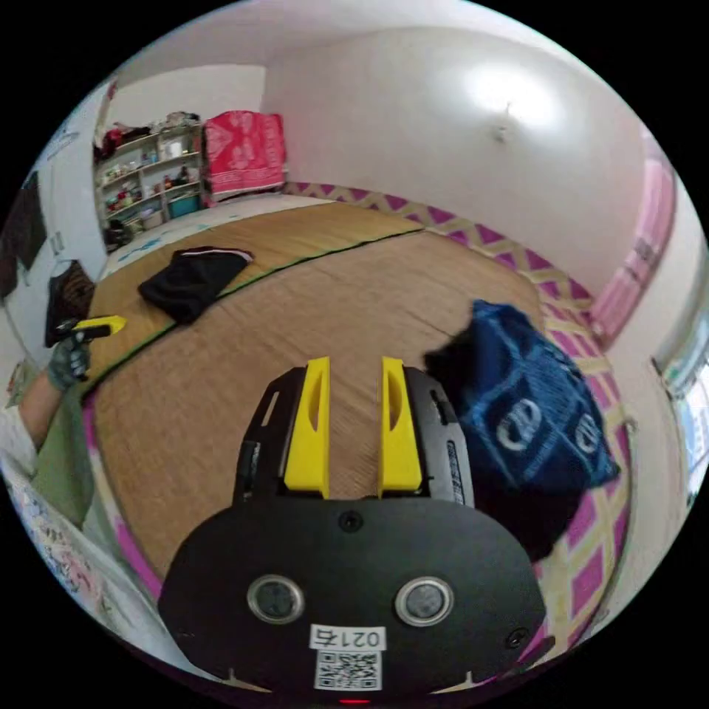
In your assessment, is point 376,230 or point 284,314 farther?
point 376,230

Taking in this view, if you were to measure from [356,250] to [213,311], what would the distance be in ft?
2.080

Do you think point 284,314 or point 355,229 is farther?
point 355,229

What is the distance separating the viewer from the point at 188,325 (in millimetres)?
448

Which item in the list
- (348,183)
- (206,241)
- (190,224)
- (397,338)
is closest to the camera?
(397,338)

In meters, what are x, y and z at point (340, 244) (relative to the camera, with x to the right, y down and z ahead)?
(-0.076, -0.528, 0.874)

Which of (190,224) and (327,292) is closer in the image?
(327,292)

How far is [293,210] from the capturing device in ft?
4.333

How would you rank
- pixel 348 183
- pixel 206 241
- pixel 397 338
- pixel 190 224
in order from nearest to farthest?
pixel 397 338
pixel 206 241
pixel 190 224
pixel 348 183

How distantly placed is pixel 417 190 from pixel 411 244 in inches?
34.14

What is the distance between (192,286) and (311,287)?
370mm

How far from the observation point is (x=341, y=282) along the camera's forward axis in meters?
0.653

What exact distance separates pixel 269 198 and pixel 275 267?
1951 mm

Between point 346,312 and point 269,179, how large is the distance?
8.692 ft

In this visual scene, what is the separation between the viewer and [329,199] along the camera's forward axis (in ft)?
6.010

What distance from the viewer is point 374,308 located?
0.583 m

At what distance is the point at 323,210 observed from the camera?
138.0 centimetres

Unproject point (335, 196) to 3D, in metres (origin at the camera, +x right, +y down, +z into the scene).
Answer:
(-0.218, -1.692, 1.776)

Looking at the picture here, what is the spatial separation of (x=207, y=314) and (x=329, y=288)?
1.204 ft

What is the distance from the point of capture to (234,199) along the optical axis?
5.769 feet

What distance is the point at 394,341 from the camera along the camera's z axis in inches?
19.95

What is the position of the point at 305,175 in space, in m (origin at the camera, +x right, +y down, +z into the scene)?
(-0.597, -2.137, 1.827)

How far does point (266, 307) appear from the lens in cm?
53.6
